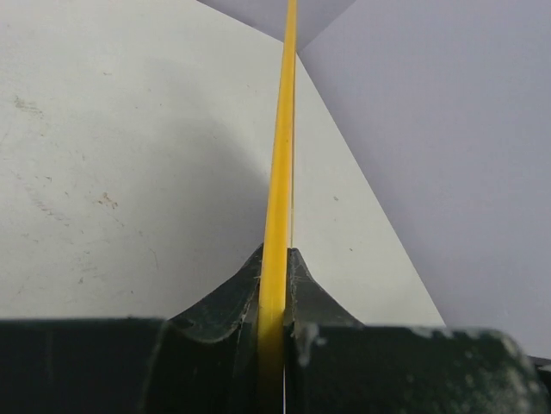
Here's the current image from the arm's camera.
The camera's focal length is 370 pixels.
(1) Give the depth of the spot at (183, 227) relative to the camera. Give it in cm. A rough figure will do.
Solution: roughly 36 cm
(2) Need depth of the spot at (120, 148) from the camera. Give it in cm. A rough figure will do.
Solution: roughly 35 cm
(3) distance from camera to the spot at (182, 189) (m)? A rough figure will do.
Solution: roughly 0.39 m
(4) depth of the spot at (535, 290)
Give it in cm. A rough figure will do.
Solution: roughly 65 cm
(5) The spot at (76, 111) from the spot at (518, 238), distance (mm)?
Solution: roughly 718 mm
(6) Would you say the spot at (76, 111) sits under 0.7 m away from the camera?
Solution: yes
